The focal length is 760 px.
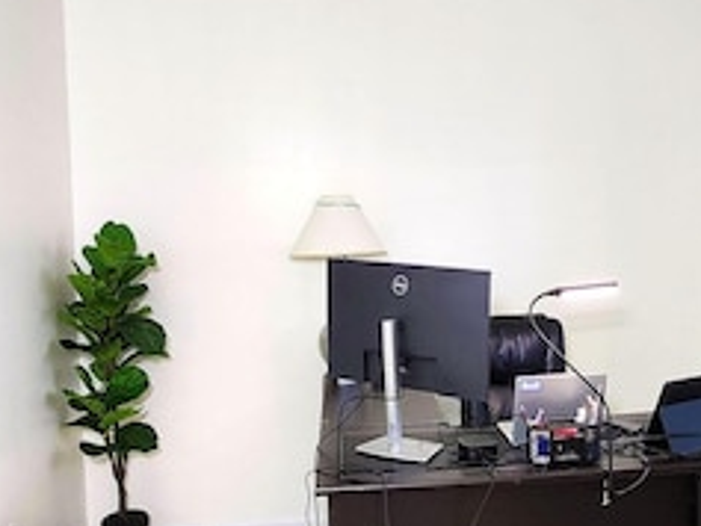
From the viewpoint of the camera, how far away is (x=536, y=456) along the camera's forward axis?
206 centimetres

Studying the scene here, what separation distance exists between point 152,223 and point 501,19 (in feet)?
6.11

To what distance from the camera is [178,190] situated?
356cm

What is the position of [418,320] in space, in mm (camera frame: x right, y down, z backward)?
(213, 173, -2193)

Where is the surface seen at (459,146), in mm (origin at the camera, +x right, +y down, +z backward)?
(545, -545, -3604)

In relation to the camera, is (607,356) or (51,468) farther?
(607,356)

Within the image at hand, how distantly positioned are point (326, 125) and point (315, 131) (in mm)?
61

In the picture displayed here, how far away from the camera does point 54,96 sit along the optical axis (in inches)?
131

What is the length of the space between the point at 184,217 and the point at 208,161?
0.90 ft

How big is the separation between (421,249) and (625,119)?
1191 mm

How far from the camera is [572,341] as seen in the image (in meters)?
3.71

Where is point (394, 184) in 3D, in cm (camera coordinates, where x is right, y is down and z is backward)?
(24, -36, -360)

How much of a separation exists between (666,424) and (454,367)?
2.10 ft

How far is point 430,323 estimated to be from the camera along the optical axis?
7.12 feet

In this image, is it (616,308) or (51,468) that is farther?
(616,308)

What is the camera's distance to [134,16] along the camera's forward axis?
351 cm

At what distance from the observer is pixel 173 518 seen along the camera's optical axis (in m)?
3.62

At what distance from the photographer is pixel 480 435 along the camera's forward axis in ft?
7.72

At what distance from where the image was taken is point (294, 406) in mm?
3621

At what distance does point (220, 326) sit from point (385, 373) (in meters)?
1.54
